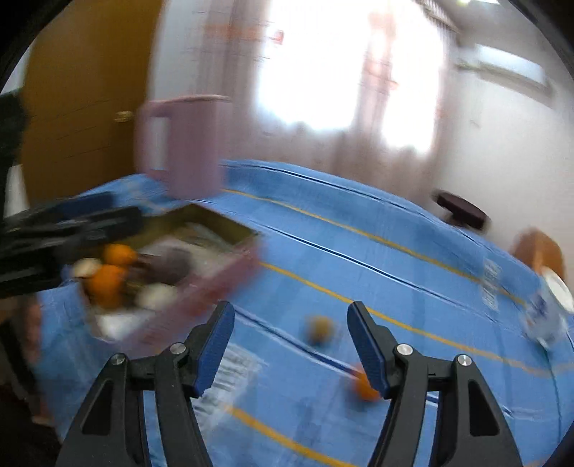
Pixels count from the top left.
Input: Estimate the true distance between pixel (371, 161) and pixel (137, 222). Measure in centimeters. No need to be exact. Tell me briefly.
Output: In the real scene, pixel (371, 161) and pixel (137, 222) are separated by 159 cm, point to point.
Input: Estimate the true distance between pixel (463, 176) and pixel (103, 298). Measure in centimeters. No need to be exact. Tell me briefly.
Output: In the real scene, pixel (463, 176) and pixel (103, 298) are separated by 266 cm, point to point.
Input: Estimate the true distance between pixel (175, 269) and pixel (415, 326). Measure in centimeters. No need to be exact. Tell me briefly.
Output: In the real scene, pixel (175, 269) and pixel (415, 326) are separated by 26 cm, point to point.
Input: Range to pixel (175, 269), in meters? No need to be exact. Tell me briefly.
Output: Along the camera's viewing axis, pixel (175, 269) is 0.19 m out.
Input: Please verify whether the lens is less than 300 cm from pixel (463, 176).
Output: Yes.
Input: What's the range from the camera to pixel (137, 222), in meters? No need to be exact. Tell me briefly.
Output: In camera coordinates, pixel (137, 222) has a depth of 0.11 m.
